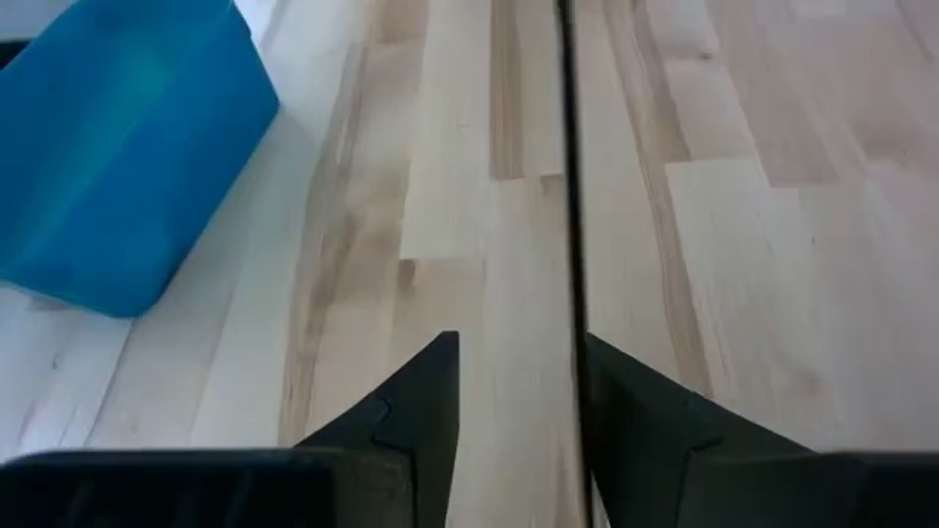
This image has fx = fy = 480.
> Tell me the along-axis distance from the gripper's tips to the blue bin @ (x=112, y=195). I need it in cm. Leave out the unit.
11.5
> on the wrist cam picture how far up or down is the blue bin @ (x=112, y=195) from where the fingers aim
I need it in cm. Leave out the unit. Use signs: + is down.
-1.3
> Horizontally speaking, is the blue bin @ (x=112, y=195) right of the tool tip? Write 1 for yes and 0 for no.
0
